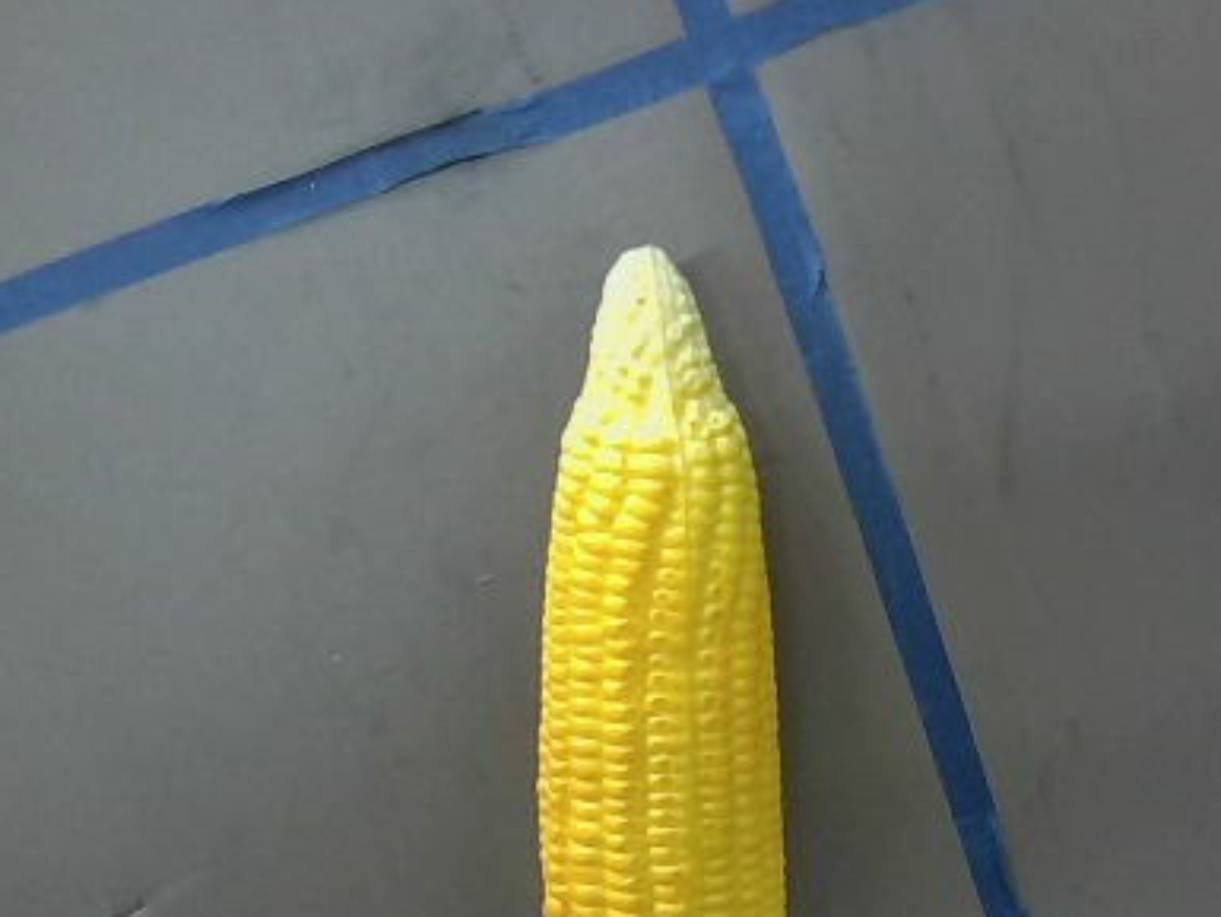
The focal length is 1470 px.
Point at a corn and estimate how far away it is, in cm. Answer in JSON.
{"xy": [661, 848], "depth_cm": 28.4}
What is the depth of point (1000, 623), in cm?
32.0
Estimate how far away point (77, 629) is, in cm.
33.0
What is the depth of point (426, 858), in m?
0.34
